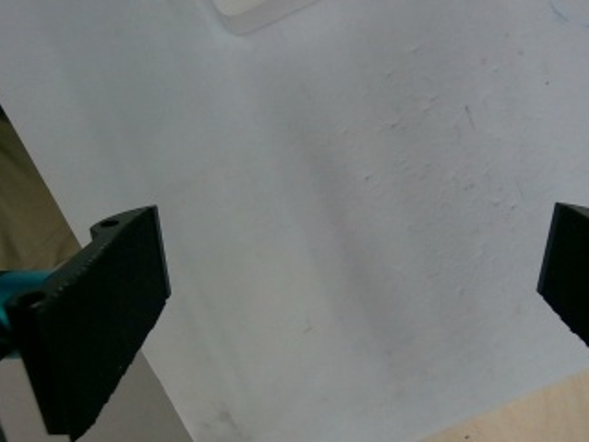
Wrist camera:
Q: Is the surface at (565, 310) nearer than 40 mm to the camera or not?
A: No
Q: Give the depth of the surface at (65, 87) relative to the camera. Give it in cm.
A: 23 cm
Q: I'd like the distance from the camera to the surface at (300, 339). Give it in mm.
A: 245 mm
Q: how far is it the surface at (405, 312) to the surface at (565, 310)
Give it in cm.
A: 16 cm
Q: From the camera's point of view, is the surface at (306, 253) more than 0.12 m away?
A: Yes
